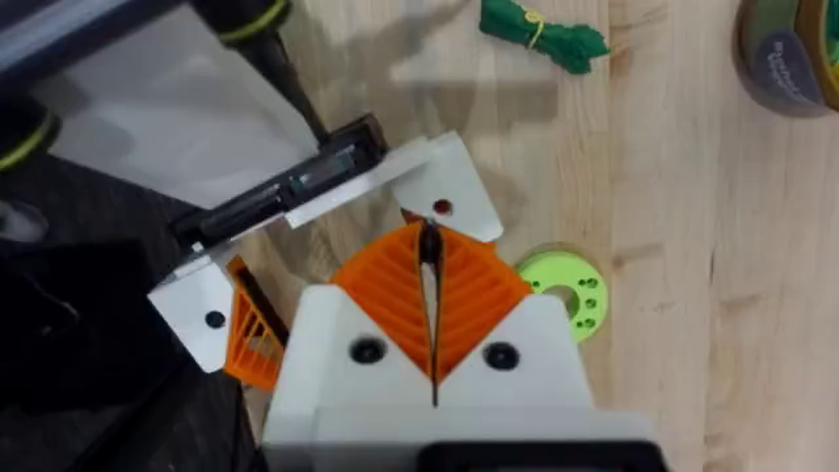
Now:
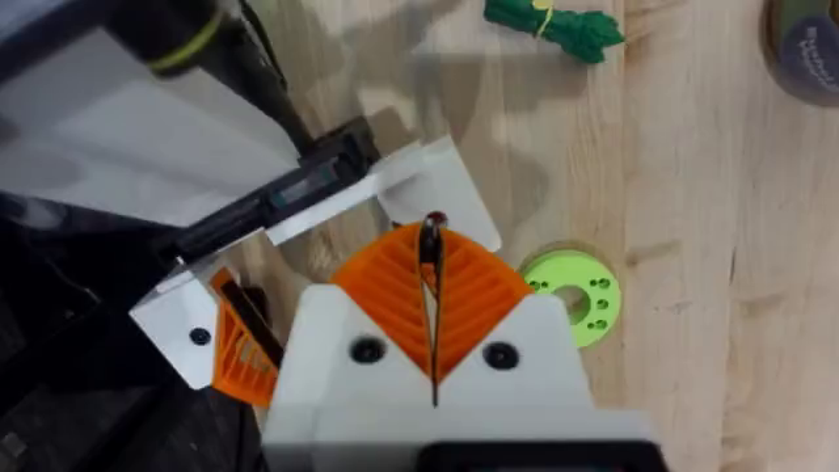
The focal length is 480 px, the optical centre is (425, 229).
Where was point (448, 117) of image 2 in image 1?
[445, 122]
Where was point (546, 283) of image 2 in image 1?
[537, 283]
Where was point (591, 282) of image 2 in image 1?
[580, 282]
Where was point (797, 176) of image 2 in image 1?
[769, 182]
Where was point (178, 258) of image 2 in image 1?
[196, 245]
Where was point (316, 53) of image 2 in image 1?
[320, 60]
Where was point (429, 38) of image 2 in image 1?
[427, 49]
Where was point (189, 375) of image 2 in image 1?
[202, 358]
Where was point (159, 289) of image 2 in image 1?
[177, 273]
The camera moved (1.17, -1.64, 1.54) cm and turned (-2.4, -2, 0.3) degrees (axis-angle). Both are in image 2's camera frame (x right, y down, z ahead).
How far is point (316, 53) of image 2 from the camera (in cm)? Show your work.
In image 1: (320, 60)
Lens distortion: small
Corrected for the turn = (320, 60) rotated by (2.4, 2, -0.3) degrees = (335, 39)
Parallax in x = 335 − 316 = 19 px
Pixels from centre = 335 − 425 = -90 px
Depth = (focal length × move right − pixels from centre × move ahead) / parallax = (480 × 1.17 − (-90) × 1.54) / 19 = (561.6 − (-138.6)) / 19 = 700.2 / 19 = 36.9 cm
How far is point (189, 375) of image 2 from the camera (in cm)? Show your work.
In image 1: (202, 358)
Lens distortion: small
Corrected for the turn = (202, 358) rotated by (2.4, 2, -0.3) degrees = (225, 336)
Parallax in y = 336 − 375 = -39 px
Pixels from centre = 336 − 229 = 107 px
Depth = (focal length × move down − pixels from centre × move ahead) / parallax = (480 × (-1.64) − 107 × 1.54) / (-39) = (-787.2 − 164.78) / (-39) = -951.98 / (-39) = 24.4 cm
